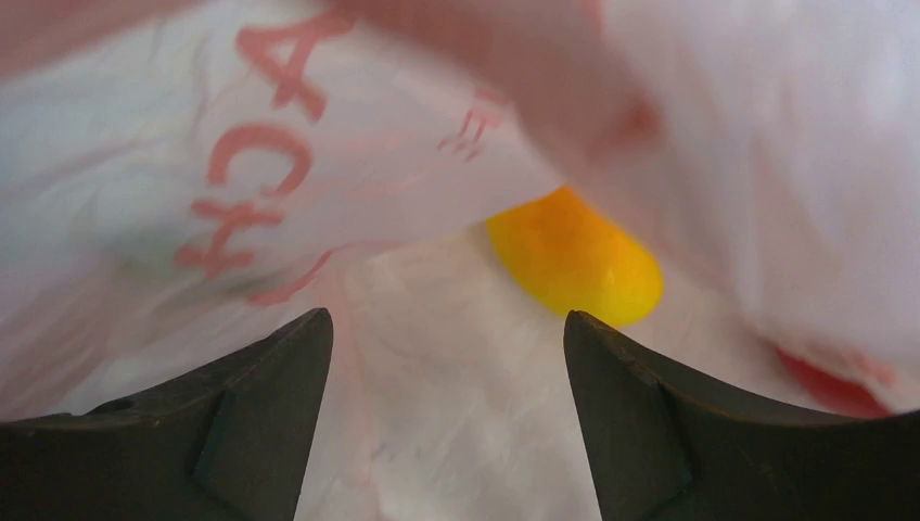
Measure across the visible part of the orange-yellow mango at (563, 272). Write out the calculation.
Real span ≈ 4.1 cm
Edge pixels: (541, 302), (605, 220)
Apparent span = √((605 - 541)² + (302 - 220)²) = 104 px
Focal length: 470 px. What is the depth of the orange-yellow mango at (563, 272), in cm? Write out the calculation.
Distance = focal length · real span / apparent span = 470 · 4.1 / 104 = 18.5 cm
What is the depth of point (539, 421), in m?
0.20
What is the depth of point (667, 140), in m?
0.23
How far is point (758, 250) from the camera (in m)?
0.22
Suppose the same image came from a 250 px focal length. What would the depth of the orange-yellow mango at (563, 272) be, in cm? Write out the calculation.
Distance = focal length · real span / apparent span = 250 · 4.1 / 104 = 9.9 cm
